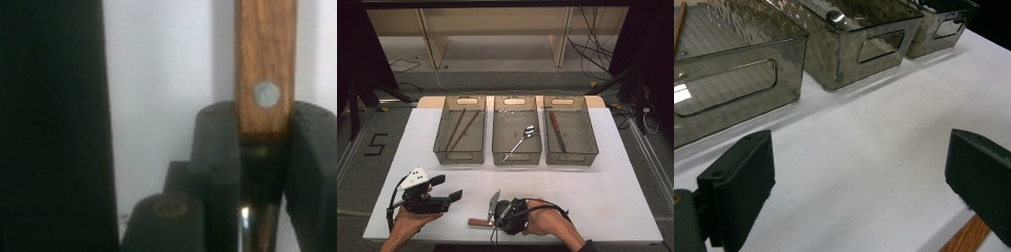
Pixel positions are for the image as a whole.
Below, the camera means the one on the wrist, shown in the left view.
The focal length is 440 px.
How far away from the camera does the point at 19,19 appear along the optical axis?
0.12 meters

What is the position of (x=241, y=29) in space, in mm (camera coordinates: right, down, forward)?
(15, -19, 85)

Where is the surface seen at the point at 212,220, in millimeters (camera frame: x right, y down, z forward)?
(8, 16, 73)

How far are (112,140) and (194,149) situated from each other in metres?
0.04

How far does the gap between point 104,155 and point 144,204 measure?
0.151ft

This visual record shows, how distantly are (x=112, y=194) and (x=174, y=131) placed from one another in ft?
0.07

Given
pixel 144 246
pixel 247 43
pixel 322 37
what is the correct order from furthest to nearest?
pixel 322 37 → pixel 247 43 → pixel 144 246

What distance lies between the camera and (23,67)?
0.12 m

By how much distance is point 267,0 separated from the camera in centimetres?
8.4

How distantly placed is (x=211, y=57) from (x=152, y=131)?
0.02m

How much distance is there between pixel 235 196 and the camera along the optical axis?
7.3 centimetres

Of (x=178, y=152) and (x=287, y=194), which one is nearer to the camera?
(x=287, y=194)

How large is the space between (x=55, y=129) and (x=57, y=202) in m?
0.02

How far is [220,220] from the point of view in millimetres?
73

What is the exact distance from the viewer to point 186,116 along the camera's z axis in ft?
0.37

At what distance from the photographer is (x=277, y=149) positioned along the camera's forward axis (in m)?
0.09

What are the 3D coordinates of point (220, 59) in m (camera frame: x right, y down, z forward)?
(0.014, -0.017, 0.111)

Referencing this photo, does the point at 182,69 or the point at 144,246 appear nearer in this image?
the point at 144,246

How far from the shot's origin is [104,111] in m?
0.12

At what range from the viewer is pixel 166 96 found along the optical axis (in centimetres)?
11.4

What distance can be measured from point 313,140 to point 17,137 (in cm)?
7.8

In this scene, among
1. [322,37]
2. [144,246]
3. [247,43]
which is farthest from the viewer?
[322,37]

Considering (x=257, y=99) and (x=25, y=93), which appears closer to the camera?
(x=257, y=99)
